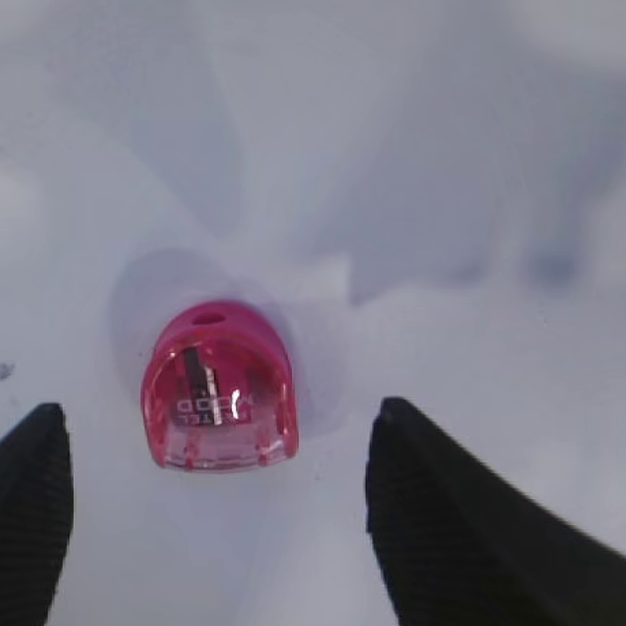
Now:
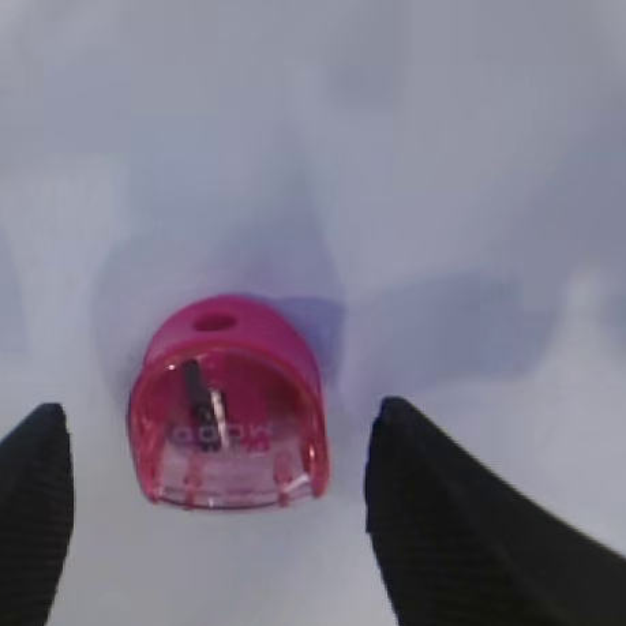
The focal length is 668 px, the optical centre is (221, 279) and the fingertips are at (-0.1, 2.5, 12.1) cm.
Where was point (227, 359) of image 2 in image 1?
[218, 347]
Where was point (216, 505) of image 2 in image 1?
[209, 466]
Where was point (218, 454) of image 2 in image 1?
[211, 427]
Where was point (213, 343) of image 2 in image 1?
[207, 334]
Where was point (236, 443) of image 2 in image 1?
[226, 413]
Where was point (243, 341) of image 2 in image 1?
[231, 331]
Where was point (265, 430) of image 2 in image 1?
[247, 400]
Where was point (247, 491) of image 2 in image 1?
[234, 456]
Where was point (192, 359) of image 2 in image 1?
[192, 346]
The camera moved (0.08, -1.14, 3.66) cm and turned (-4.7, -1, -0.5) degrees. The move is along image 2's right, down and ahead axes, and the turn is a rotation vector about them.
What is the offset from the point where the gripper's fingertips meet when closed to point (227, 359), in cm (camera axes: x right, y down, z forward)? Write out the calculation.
In image 1: (218, 347)
Lens distortion: small
Corrected for the turn = (218, 347) rotated by (4.7, 1, 0.5) degrees = (229, 292)
Disparity in y = 292 - 359 = -67 px
Pixels from centre = 292 - 279 = 13 px
Depth = (focal length * move down - pixels from centre * move ahead) / disparity = (668 * (-1.14) - 13 * 3.66) / (-67) = (-761.52 - 47.58) / (-67) = -809.1 / (-67) = 12.1 cm
Right of the camera = (x - centre x) * depth / focal length = (227 - 221) * 12.1 / 668 = 0.1 cm
Down from the camera = (y - centre y) * depth / focal length = (359 - 279) * 12.1 / 668 = 1.4 cm
Offset = (right, down, depth) - fingertips = (0.1, 1.4, 12.1) - (-0.1, 2.5, 12.1) = (0.2, -1.1, 0.0) cm
Between the fingers? yes
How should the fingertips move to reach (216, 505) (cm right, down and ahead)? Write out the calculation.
In image 1: (209, 466)
Lens distortion: small
Corrected for the turn = (209, 466) rotated by (4.7, 1, 0.5) degrees = (219, 408)
Disparity in y = 408 - 505 = -97 px
Pixels from centre = 408 - 279 = 129 px
Depth = (focal length * move down - pixels from centre * move ahead) / disparity = (668 * (-1.14) - 129 * 3.66) / (-97) = (-761.52 - 472.14) / (-97) = -1233.66 / (-97) = 12.7 cm
Right of the camera = (x - centre x) * depth / focal length = (216 - 221) * 12.7 / 668 = -0.1 cm
Down from the camera = (y - centre y) * depth / focal length = (505 - 279) * 12.7 / 668 = 4.3 cm
Offset = (right, down, depth) - fingertips = (-0.1, 4.3, 12.7) - (-0.1, 2.5, 12.1) = (0.0, 1.8, 0.6) cm
Between the fingers? no
